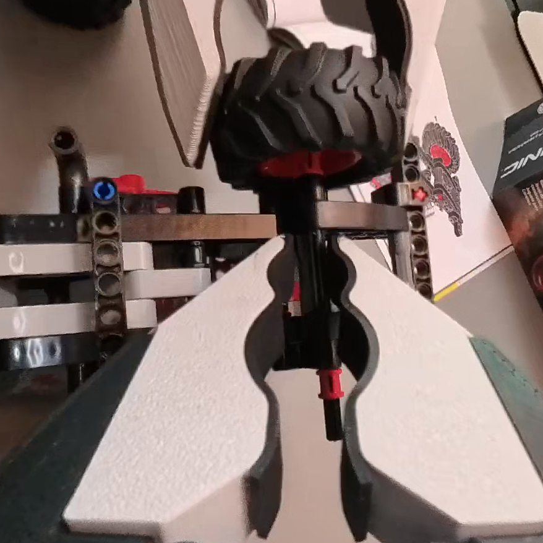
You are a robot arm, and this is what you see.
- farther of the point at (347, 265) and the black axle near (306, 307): black axle near (306, 307)
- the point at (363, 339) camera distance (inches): 3.8
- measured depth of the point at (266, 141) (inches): 4.9
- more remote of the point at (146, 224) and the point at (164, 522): point at (146, 224)
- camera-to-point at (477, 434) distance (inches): 2.8
